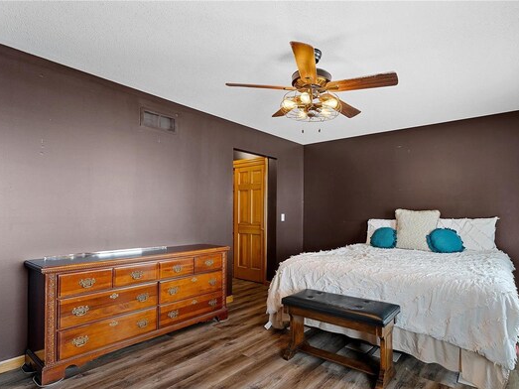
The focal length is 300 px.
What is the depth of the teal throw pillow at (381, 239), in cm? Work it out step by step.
Edge pixels: (370, 237), (396, 237)
Actual size ≈ 35.6 cm
Size in the image = 396 - 370 = 26 px
Distance = focal length · actual size / size in the image = 300 · 35.6 / 26 = 410.8 cm
